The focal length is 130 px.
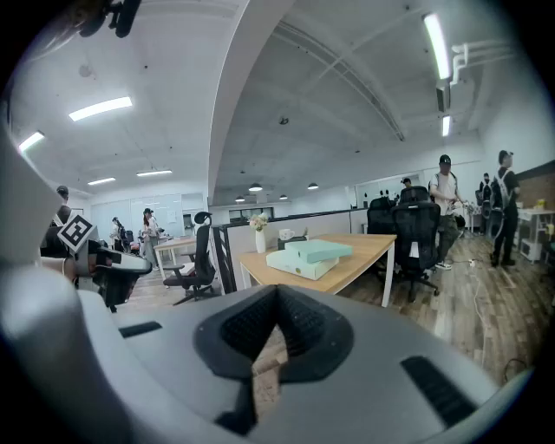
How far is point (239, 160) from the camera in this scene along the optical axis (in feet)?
14.602

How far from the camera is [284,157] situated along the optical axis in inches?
187.12

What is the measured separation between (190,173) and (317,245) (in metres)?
5.577

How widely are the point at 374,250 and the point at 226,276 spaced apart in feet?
3.947

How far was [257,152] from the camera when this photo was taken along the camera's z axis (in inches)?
166.68

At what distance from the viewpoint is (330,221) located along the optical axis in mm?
1632

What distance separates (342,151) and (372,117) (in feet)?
6.112

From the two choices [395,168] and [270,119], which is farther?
[395,168]

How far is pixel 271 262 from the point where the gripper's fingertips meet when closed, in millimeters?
618

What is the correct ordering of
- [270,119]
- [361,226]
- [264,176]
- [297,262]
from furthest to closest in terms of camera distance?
[264,176], [270,119], [361,226], [297,262]

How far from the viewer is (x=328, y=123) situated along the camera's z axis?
10.027 feet

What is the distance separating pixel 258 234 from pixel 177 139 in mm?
4111

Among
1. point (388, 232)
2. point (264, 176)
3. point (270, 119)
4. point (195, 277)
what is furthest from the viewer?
point (264, 176)

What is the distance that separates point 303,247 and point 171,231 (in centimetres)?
552.0

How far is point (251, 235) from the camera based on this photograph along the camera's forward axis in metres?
1.104

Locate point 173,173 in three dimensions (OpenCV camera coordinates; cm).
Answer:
(-386.6, -171.8, 395.1)

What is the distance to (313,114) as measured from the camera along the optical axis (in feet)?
9.020

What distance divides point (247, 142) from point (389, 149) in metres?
5.089

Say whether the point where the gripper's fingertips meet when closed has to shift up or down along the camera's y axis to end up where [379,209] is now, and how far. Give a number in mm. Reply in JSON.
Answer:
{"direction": "up", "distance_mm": 201}

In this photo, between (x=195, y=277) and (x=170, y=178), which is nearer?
(x=195, y=277)

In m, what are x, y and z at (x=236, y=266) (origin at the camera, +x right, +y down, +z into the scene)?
(-0.344, 0.399, 1.038)

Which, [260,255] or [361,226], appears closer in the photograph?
[260,255]

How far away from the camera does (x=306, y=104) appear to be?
2.416 m

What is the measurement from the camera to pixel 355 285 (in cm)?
151.0

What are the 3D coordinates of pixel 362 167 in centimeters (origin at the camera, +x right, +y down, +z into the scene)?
(354.3, -213.3, 465.2)

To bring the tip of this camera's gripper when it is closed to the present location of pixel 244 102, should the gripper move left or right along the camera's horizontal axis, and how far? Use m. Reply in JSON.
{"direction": "left", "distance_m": 0.707}

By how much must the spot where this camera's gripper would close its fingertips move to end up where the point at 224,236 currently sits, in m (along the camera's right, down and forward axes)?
(-0.426, 0.086, 0.912)
